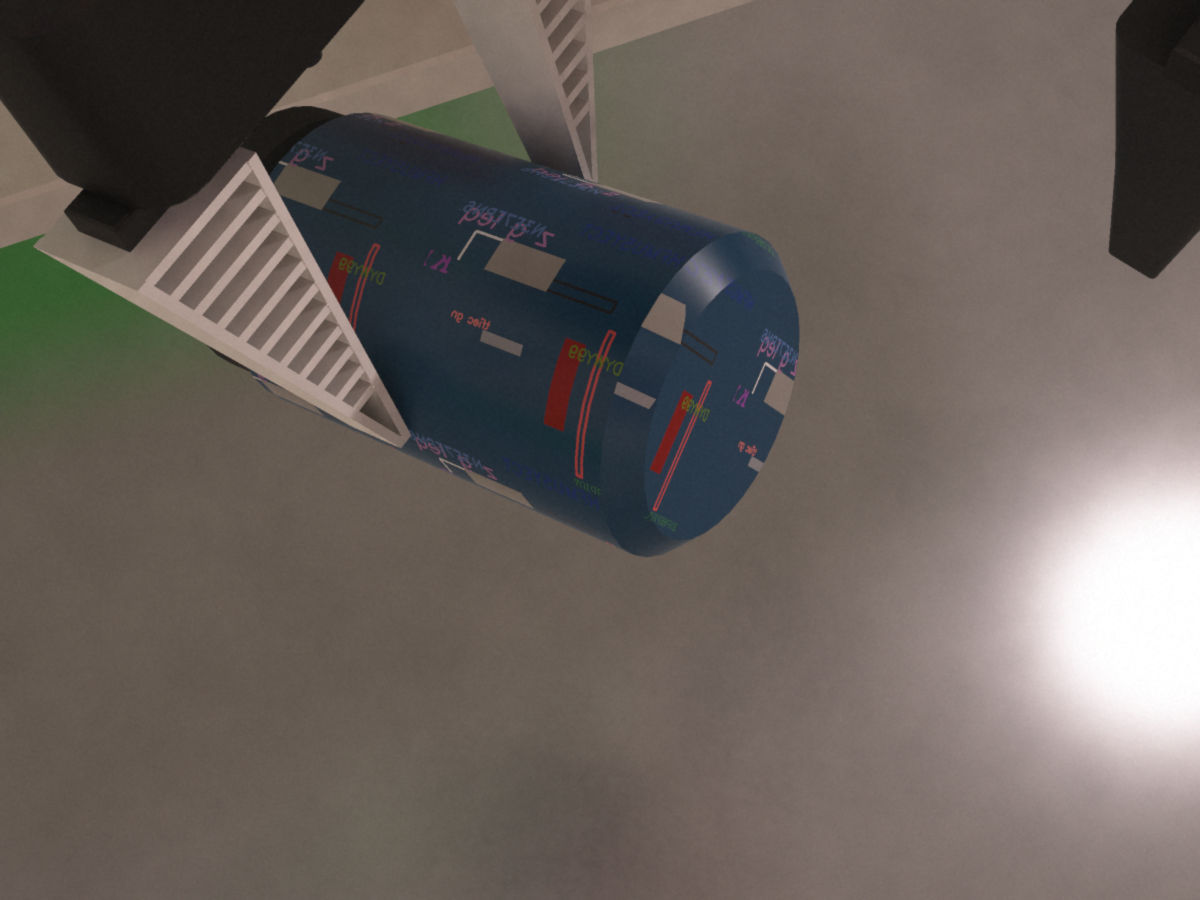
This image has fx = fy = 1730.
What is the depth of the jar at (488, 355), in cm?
36.1
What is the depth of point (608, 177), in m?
1.337
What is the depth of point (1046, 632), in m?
1.239
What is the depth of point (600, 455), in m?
0.327
